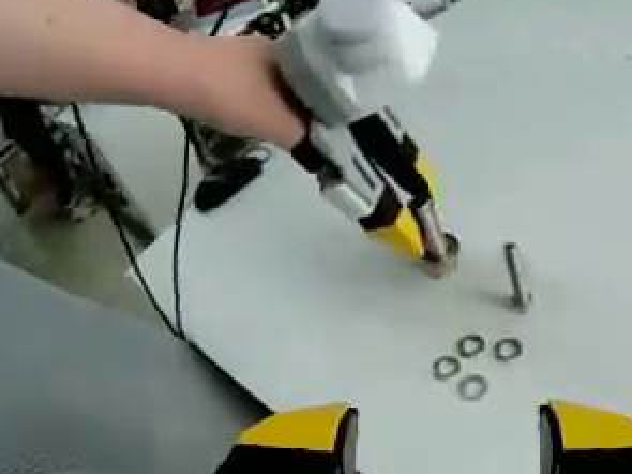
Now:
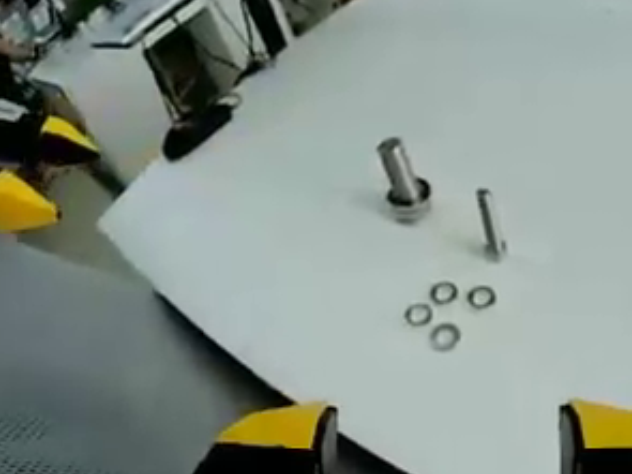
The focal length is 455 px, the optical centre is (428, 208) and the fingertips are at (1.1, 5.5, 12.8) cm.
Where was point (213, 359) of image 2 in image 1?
[247, 408]
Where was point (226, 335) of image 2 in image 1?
[257, 385]
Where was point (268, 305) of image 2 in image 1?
[300, 357]
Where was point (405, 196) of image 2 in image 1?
[434, 251]
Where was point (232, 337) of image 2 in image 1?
[264, 387]
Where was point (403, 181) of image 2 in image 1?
[432, 236]
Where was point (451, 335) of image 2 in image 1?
[478, 386]
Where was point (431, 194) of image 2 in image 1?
[459, 248]
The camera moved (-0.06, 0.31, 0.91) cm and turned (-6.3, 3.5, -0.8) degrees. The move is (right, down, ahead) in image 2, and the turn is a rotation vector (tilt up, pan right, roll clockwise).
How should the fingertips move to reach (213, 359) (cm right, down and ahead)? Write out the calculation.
Match in image 1: (247, 408)
Lens distortion: too large to triangulate
Estimated depth ~ 31.7 cm
Right of the camera ~ -17.1 cm
Down from the camera ~ 11.9 cm
From the fingertips = (right, down, depth) - fingertips = (-17.1, 11.9, 31.7) - (1.1, 5.5, 12.8) = (-18.2, 6.4, 18.9) cm
If I closed now, would that point be between the fingertips? no
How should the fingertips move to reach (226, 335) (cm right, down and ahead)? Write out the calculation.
Match in image 1: (257, 385)
Lens distortion: too large to triangulate
Estimated depth ~ 32.1 cm
Right of the camera ~ -15.9 cm
Down from the camera ~ 9.9 cm
From the fingertips = (right, down, depth) - fingertips = (-15.9, 9.9, 32.1) - (1.1, 5.5, 12.8) = (-17.0, 4.4, 19.3) cm
If I closed now, would that point be between the fingertips? no
